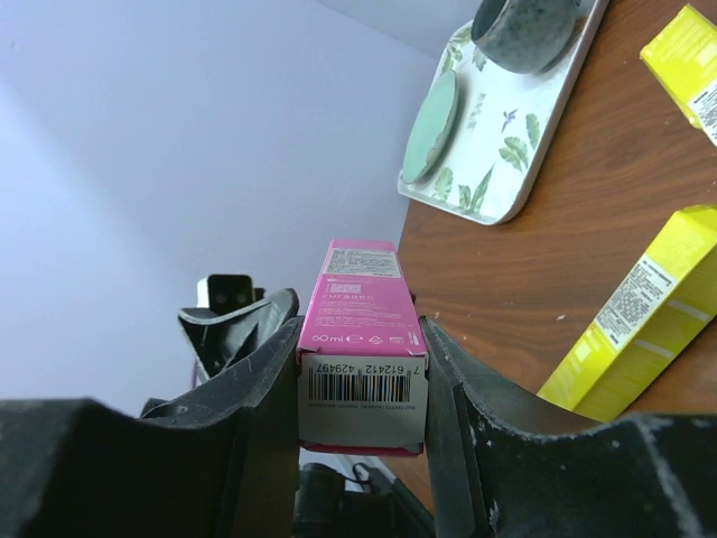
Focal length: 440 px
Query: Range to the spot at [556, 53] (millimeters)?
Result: 456
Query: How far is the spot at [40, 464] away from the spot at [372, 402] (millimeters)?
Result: 91
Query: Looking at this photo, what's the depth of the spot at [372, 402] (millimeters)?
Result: 117
